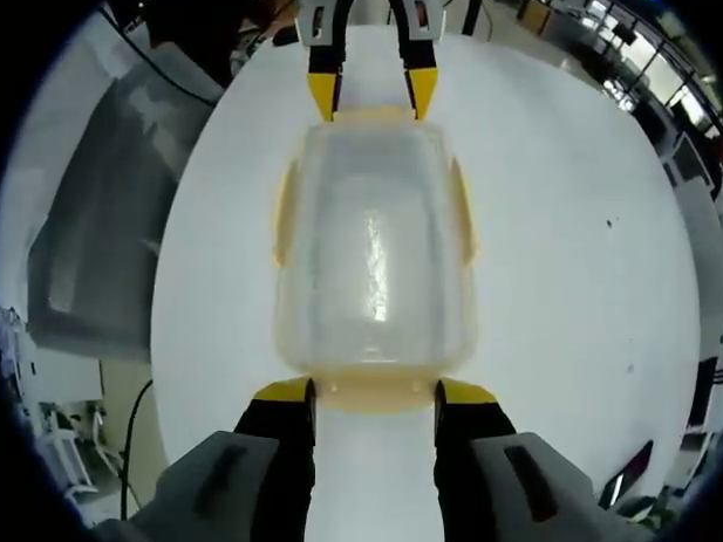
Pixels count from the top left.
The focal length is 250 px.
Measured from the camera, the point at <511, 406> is 171 millimeters away.
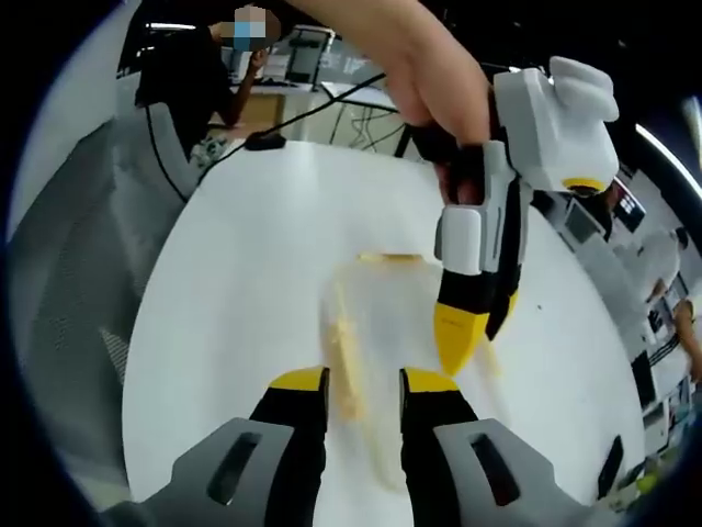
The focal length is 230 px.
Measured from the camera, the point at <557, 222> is 3043 millimeters away.
